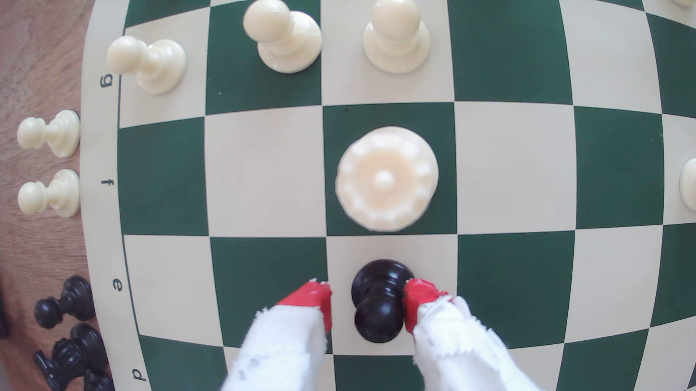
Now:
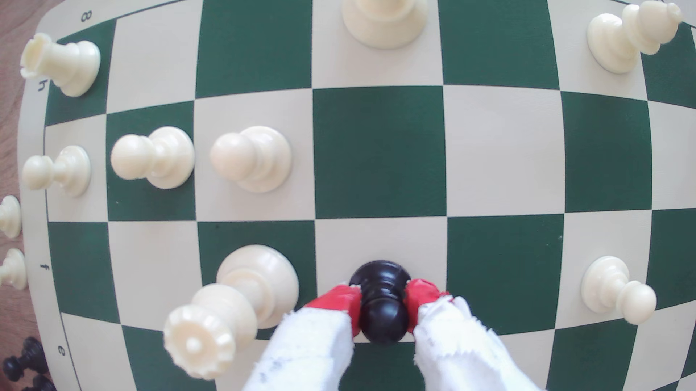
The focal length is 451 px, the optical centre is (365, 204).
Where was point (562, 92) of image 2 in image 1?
[647, 14]
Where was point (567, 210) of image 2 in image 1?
[663, 111]
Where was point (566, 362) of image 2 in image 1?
[671, 263]
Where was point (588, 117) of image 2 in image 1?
[668, 36]
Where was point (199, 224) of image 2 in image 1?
[325, 108]
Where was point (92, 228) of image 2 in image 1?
[181, 127]
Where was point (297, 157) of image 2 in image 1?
[434, 42]
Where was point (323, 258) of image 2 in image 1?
[462, 141]
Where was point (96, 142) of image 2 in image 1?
[194, 36]
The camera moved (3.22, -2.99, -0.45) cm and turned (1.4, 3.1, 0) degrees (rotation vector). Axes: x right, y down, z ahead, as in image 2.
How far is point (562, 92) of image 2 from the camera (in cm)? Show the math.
In image 1: (647, 14)
Lens distortion: too large to triangulate
Depth by eye ≈ 12.0 cm
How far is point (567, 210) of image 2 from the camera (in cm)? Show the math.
In image 1: (663, 111)
Lens distortion: too large to triangulate
Depth by eye ≈ 12.3 cm
